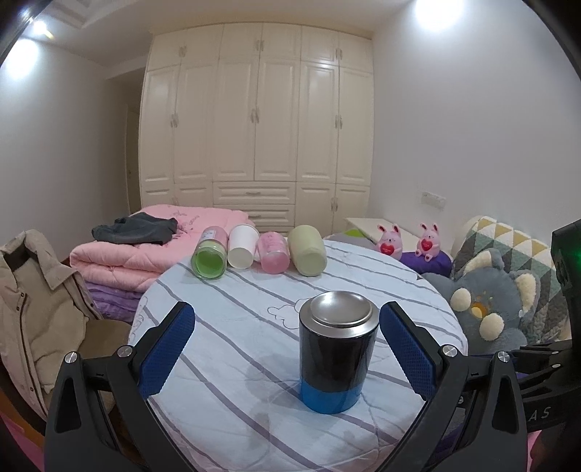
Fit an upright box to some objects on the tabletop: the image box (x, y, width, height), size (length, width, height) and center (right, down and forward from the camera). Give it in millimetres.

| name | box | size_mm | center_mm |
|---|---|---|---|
| black and blue canister | [299, 291, 80, 123] | [57, 54, 108] | [34, 108, 167] |

